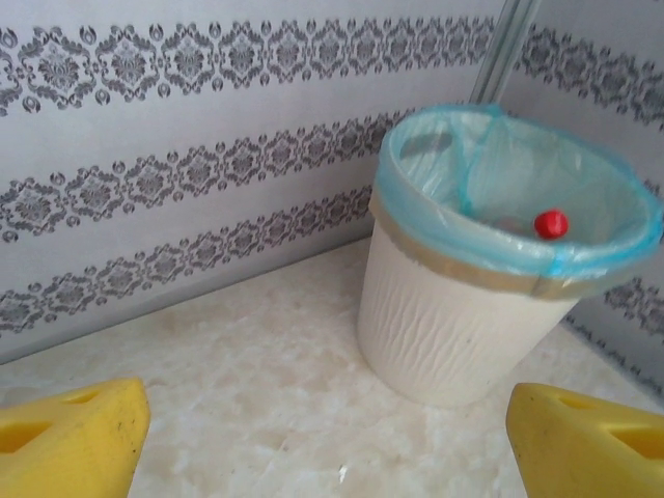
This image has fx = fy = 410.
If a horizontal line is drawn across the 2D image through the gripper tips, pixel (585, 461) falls below it.
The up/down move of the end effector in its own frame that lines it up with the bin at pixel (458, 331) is 0.183 metres down.
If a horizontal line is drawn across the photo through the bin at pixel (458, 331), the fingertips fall below it.
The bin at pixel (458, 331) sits 0.353 metres from the gripper's fingertips.
